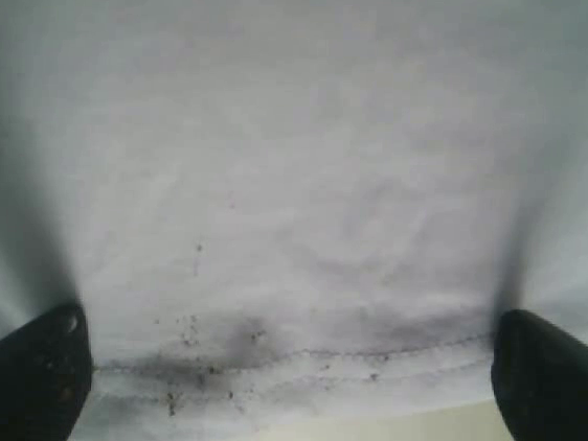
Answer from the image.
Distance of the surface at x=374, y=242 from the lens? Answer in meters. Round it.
~0.11 m.
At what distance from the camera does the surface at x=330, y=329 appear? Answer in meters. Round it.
~0.12 m.
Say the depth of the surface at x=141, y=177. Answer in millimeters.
~104 mm.
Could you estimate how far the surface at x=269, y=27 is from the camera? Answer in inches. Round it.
~4 in.
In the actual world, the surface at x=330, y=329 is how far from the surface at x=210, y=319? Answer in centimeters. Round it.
~3 cm.
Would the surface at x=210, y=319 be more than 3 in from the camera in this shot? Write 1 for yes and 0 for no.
1
